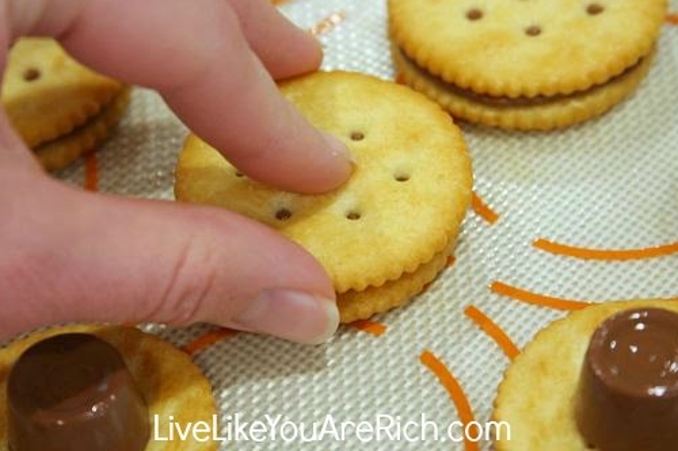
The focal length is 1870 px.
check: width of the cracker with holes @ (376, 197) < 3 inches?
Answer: Yes.
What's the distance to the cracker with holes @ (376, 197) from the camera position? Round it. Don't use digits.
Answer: Twelve inches.
